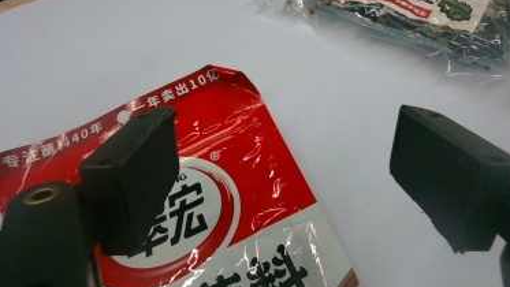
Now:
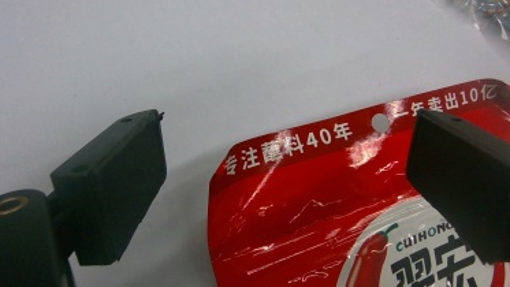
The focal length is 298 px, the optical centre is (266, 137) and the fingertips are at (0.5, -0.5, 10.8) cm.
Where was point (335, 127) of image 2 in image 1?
[91, 126]
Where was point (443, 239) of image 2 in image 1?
[177, 188]
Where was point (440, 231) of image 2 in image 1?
[175, 183]
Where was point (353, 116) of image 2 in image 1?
[104, 117]
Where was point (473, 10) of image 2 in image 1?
[301, 11]
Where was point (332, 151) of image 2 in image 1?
[89, 141]
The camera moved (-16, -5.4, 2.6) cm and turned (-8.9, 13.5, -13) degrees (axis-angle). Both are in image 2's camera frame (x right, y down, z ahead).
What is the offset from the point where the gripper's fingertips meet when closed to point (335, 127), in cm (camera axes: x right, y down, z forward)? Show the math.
Same point in image 1: (91, 126)
Lens distortion: small
With the camera's turn undone = (91, 126) rotated by (8.9, -13.5, 13) degrees = (-14, 14)
Parallax in x = -14 - 335 = -349 px
Pixels from centre = -14 - 266 = -280 px
Depth = (focal length * move right - pixels from centre * move ahead) / parallax = (298 * (-16) - (-280) * 2.6) / (-349) = (-4768 - (-728)) / (-349) = -4040 / (-349) = 11.6 cm
Right of the camera = (x - centre x) * depth / focal length = (335 - 266) * 11.6 / 298 = 2.7 cm
Down from the camera = (y - centre y) * depth / focal length = (127 - 137) * 11.6 / 298 = -0.4 cm
Offset = (right, down, depth) - fingertips = (2.7, -0.4, 11.6) - (0.5, -0.5, 10.8) = (2.2, 0.1, 0.8) cm
If I closed now, would that point be between the fingertips? maybe
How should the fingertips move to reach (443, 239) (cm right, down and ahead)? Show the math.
Same point in image 1: (177, 188)
Lens distortion: small
With the camera's turn undone = (177, 188) rotated by (8.9, -13.5, 13) degrees = (90, 113)
Parallax in x = 90 - 443 = -353 px
Pixels from centre = 90 - 266 = -176 px
Depth = (focal length * move right - pixels from centre * move ahead) / parallax = (298 * (-16) - (-176) * 2.6) / (-353) = (-4768 - (-457.6)) / (-353) = -4310.4 / (-353) = 12.2 cm
Right of the camera = (x - centre x) * depth / focal length = (443 - 266) * 12.2 / 298 = 7.2 cm
Down from the camera = (y - centre y) * depth / focal length = (239 - 137) * 12.2 / 298 = 4.2 cm
Offset = (right, down, depth) - fingertips = (7.2, 4.2, 12.2) - (0.5, -0.5, 10.8) = (6.7, 4.7, 1.4) cm
If I closed now, would that point be between the fingertips? no
